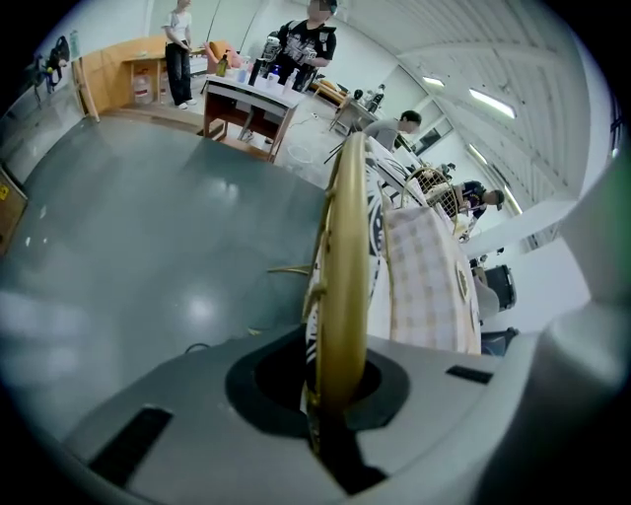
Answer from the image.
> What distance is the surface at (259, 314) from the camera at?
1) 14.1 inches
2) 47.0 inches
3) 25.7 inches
3
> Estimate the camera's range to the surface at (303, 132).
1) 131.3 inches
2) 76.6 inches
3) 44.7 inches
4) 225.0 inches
2
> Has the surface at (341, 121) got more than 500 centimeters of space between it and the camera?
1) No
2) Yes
1
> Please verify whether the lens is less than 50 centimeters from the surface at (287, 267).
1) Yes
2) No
2
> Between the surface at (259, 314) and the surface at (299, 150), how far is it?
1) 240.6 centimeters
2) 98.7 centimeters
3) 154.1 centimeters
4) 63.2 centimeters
3
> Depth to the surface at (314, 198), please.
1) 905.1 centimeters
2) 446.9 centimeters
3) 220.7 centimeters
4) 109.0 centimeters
4
